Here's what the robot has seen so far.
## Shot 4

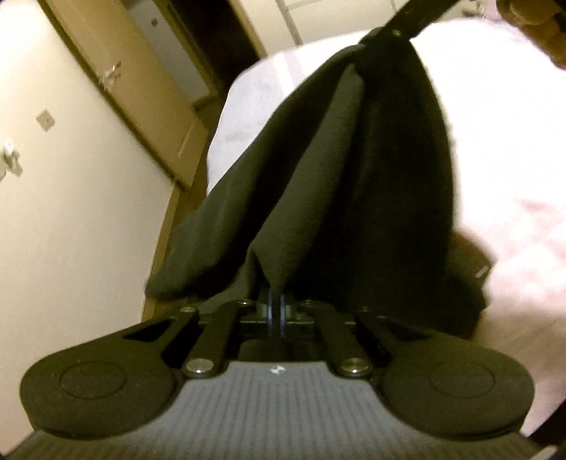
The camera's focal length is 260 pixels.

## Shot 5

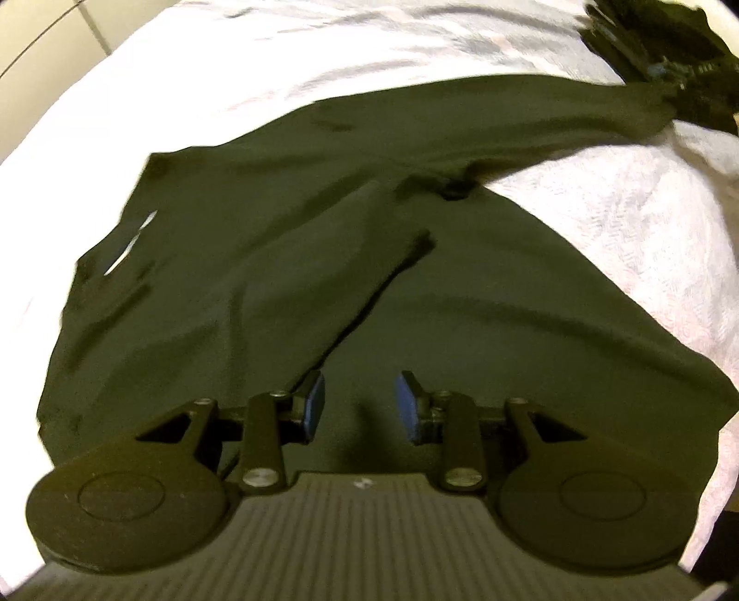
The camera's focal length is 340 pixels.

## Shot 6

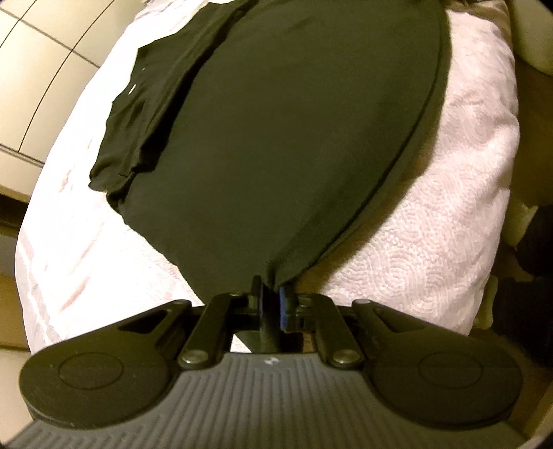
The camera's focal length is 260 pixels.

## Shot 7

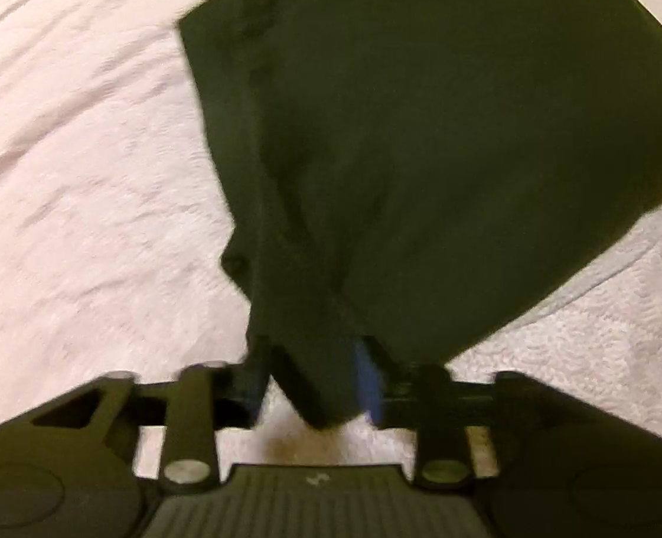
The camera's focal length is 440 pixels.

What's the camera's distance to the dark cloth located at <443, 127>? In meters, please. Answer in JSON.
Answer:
{"answer_m": 0.205}
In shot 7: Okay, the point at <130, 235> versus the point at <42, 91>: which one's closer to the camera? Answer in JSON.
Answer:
{"answer": "point at <130, 235>"}
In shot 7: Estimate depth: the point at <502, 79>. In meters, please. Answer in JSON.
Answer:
{"answer_m": 0.207}
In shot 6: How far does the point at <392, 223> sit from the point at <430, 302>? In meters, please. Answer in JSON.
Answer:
{"answer_m": 0.064}
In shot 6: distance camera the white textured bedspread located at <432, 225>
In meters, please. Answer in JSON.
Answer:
{"answer_m": 0.157}
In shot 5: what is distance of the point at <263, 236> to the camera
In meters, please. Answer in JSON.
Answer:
{"answer_m": 0.245}
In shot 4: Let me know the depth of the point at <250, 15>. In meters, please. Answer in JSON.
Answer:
{"answer_m": 1.434}
